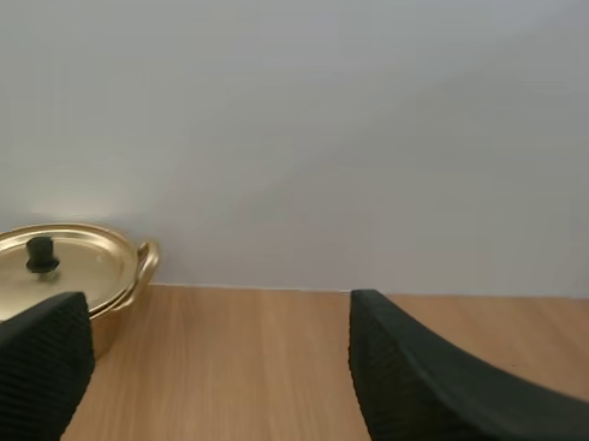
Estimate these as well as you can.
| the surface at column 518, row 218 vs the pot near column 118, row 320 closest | the pot near column 118, row 320 |
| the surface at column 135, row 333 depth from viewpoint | 470 mm |
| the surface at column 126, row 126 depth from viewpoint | 450 mm |
